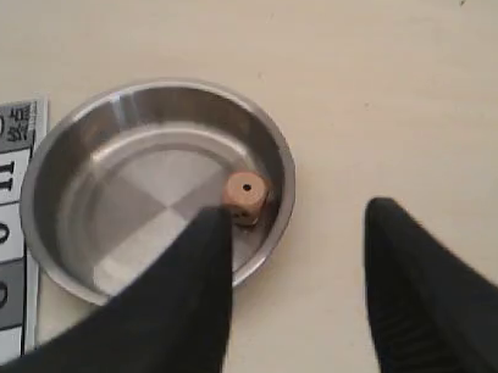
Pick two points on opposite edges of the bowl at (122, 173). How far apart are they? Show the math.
Real span ~ 17.9 cm
Opposite edges: (21, 207), (293, 168)
Span in the image = sqrt((293 - 21)**2 + (207 - 168)**2) = 275 px
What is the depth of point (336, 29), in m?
0.571
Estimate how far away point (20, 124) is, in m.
0.487
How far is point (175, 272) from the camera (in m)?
0.088
